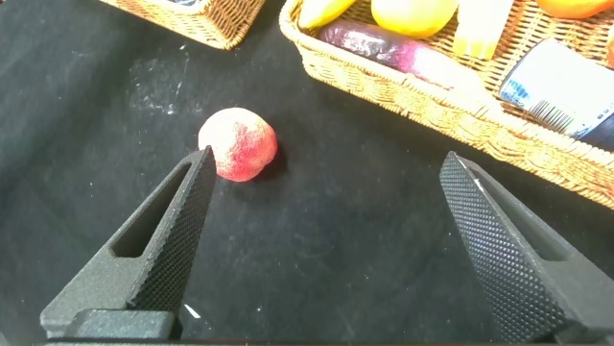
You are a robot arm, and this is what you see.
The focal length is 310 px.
For this image, is the camera closer to pixel (x=522, y=90) or not, when compared with pixel (x=388, y=147)?
Answer:
yep
Order pixel (x=425, y=241) and pixel (x=338, y=111) by distance to the camera: which is closest?
Answer:
pixel (x=425, y=241)
What's the camera depth reading for pixel (x=462, y=42)?
Answer:
roughly 10.3 inches
Find out if pixel (x=335, y=84) is farther than 20 inches from the camera
Answer:
nope
